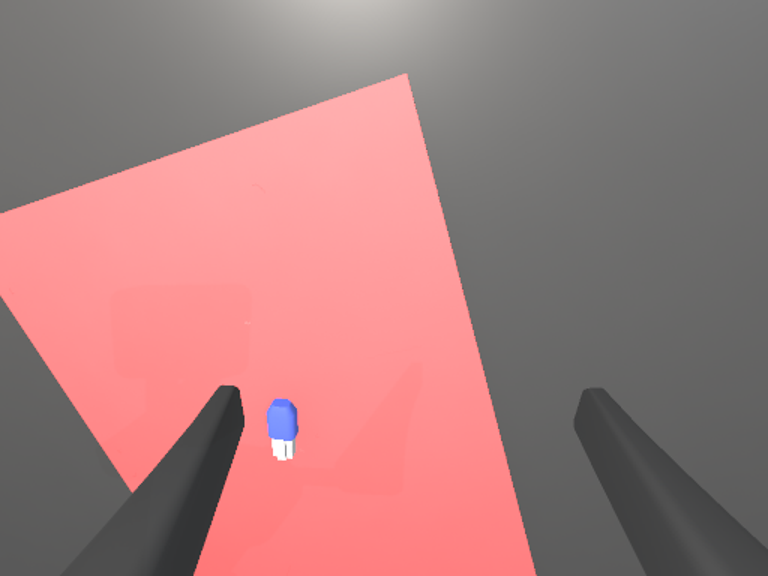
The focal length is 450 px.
Q: Left or right of the claw is the plug?
A: Left
Q: What's the distance between the gripper's fingertips and the spot at pixel (101, 20)?
A: About 0.202 m
Q: Specify the displacement of the fingertips to the spot at pixel (239, 167), resolved along the gripper's left-right, up-down and forward-back axes.
A: 0.071 m left, then 0.035 m up, then 0.114 m forward
Q: State the distance between the gripper fingertips and the spot at pixel (380, 156).
A: About 0.113 m
Q: Tell me the along-axis distance from the gripper's tips to the plug.
A: About 0.089 m
